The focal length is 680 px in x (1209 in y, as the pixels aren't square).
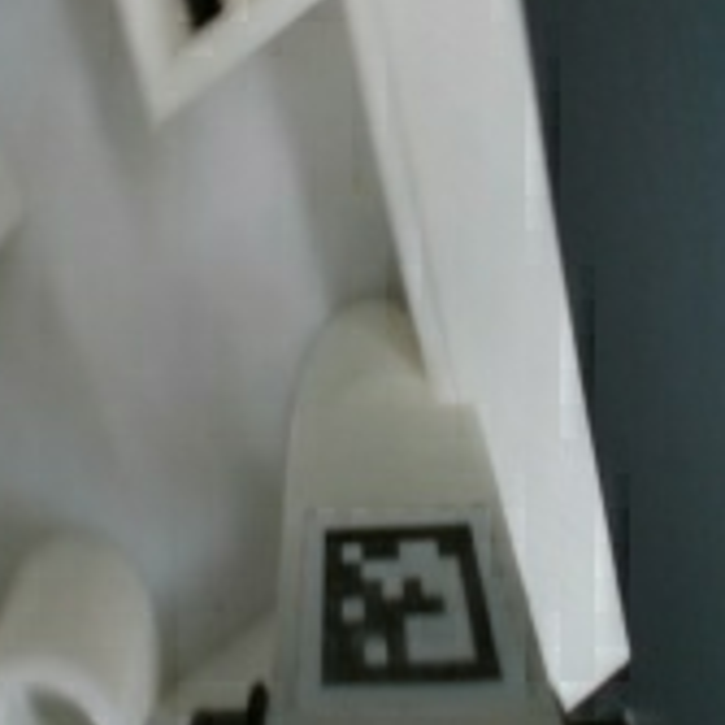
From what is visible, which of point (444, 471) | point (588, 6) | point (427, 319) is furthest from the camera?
point (588, 6)

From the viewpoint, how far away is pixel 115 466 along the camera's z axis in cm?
14.4

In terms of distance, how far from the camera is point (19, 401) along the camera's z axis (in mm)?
140

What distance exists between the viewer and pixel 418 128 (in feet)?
0.363

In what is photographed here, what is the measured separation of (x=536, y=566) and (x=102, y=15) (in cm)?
9.9

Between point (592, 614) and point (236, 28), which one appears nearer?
point (236, 28)

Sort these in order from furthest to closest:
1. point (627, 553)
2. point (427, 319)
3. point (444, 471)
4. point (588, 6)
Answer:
1. point (627, 553)
2. point (588, 6)
3. point (427, 319)
4. point (444, 471)

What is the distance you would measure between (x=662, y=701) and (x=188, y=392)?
0.123 meters

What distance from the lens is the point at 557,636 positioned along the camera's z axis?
0.430 ft

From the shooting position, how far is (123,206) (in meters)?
0.135

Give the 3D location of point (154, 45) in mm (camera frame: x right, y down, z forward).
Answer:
(-32, -27, 106)

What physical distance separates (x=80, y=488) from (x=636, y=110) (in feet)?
0.407

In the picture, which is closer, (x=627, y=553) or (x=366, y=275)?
(x=366, y=275)

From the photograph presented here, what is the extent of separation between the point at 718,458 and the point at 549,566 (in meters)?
0.059

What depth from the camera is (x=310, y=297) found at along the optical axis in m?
0.142

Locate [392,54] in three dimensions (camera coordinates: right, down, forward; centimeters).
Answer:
(0.5, -2.7, 10.8)

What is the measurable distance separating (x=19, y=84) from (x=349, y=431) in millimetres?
77

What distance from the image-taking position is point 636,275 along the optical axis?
0.150 metres

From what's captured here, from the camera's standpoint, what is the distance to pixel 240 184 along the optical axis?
0.136 metres

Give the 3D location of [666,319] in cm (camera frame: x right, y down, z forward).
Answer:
(6.7, -0.5, 15.3)

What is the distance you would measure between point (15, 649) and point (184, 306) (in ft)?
0.157

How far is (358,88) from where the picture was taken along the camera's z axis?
135 millimetres

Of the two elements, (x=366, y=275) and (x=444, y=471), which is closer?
(x=444, y=471)
